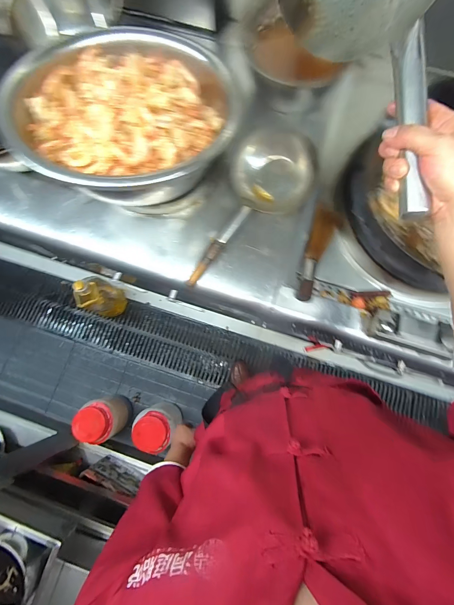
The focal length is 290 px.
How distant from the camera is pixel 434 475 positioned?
0.771ft

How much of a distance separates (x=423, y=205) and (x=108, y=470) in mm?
1259

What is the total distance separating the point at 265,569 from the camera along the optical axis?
19.8 cm

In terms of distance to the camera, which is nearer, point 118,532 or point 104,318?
point 118,532

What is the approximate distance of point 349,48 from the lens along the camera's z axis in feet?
1.311

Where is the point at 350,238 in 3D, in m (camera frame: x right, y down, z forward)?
(0.332, -0.171, 0.785)

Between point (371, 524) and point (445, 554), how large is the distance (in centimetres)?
4.3

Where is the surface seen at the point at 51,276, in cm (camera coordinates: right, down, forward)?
(-100.3, -14.7, 166.5)

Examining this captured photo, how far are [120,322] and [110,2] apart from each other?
48.23 inches

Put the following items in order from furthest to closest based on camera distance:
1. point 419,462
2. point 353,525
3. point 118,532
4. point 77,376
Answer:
point 77,376 > point 118,532 > point 419,462 > point 353,525

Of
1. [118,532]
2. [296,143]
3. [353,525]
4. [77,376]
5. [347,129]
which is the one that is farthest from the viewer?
[77,376]

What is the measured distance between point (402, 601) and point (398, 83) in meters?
0.473

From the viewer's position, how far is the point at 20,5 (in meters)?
0.726

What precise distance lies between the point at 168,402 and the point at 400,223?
1.254 m

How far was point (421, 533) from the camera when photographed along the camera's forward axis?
0.654 ft

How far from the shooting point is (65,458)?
1180mm

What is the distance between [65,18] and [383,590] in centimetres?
121.8

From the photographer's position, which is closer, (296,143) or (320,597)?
(320,597)

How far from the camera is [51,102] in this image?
63.0cm

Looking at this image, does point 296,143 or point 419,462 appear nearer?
point 419,462

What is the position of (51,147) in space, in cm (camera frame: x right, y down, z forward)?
(-33.3, -29.3, 55.3)

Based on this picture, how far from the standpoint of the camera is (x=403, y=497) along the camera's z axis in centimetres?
22.6

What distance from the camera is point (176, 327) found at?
1.537 meters
